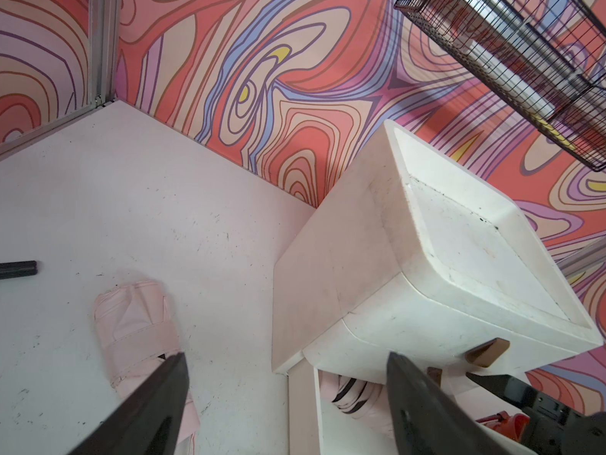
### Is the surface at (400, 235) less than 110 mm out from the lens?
No

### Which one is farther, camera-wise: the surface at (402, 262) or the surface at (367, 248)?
The surface at (367, 248)

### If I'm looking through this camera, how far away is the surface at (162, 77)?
Approximately 514 mm

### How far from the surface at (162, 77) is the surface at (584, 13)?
Approximately 767 mm

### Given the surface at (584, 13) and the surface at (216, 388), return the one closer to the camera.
The surface at (216, 388)

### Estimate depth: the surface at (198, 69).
Approximately 505 mm

